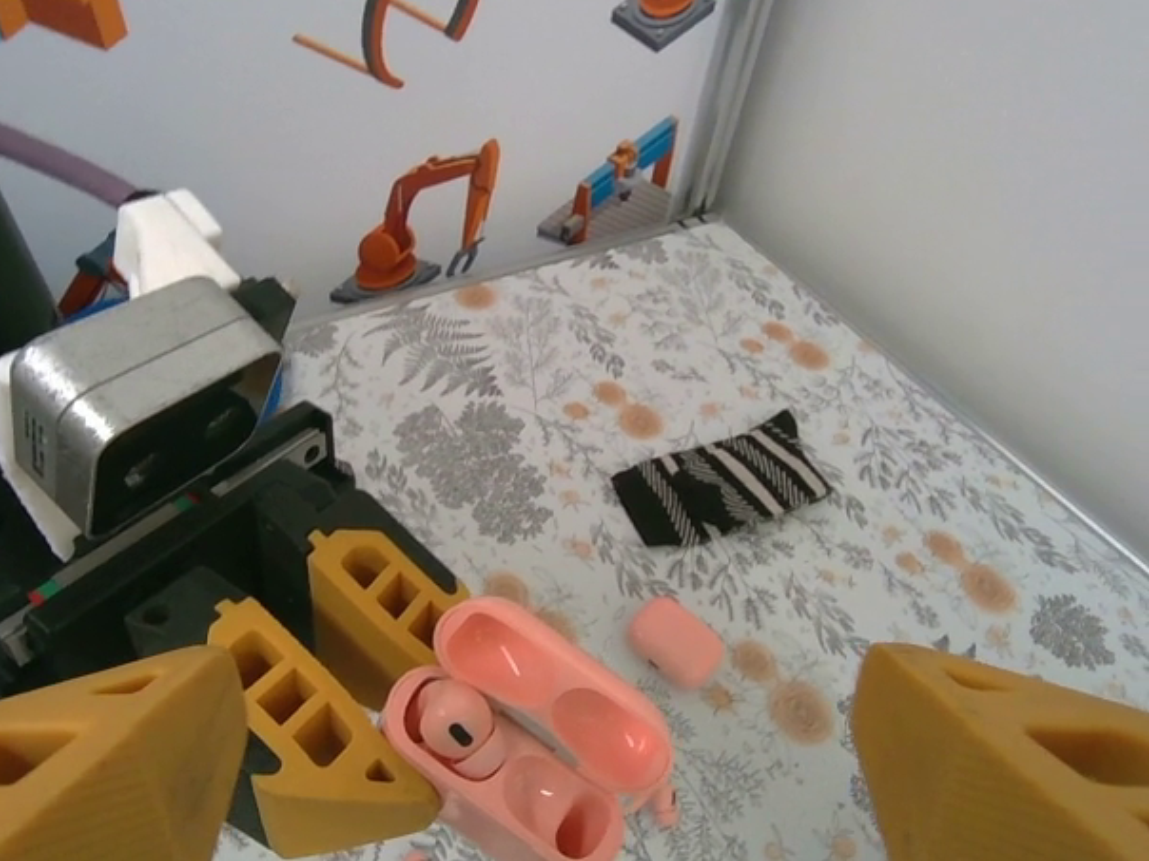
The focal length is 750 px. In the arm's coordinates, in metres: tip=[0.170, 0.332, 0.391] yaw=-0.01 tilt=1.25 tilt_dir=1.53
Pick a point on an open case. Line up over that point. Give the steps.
Open case: pixel (562, 757)
Spot straight below the gripper: below the picture
Error right in the picture ≈ 0.011 m
Error up in the picture ≈ 0.023 m
Picture right, in the arm's axes = (cos(yaw), sin(yaw)) = (cos(-0.01), sin(-0.01)) = (1.000, -0.010)
Picture up, in the arm's axes = (-sin(yaw), cos(yaw)) = (0.010, 1.000)
Move = error right * picture right + error up * picture up = 0.011 * (1.000, -0.010) + 0.023 * (0.010, 1.000) = (0.011, 0.023) m
Target = tip + move = (0.170, 0.332) + (0.011, 0.023) = (0.181, 0.355) m
Length of the move = sqrt(0.011^2 + 0.023^2) = 0.025 m
Already lined up (within 0.02 m)? 0.025 >= 0.02, so no
